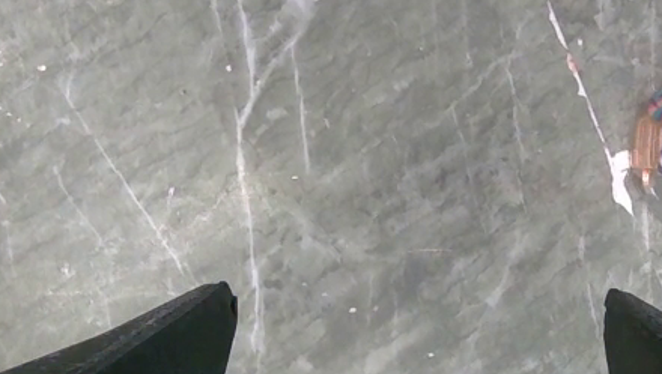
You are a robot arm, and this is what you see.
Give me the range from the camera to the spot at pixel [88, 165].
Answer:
The spot at pixel [88, 165] sits about 31.1 centimeters away.
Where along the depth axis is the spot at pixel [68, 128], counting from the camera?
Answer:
About 31.1 centimeters from the camera.
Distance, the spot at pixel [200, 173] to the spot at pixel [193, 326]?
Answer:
Around 18.7 centimeters, point to point.
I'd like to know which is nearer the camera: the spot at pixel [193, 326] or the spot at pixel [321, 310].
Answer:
The spot at pixel [193, 326] is closer to the camera.
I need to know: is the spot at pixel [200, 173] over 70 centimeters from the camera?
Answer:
nope
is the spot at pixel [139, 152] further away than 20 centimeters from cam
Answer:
yep
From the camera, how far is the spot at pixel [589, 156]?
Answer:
31.5 centimeters or so.
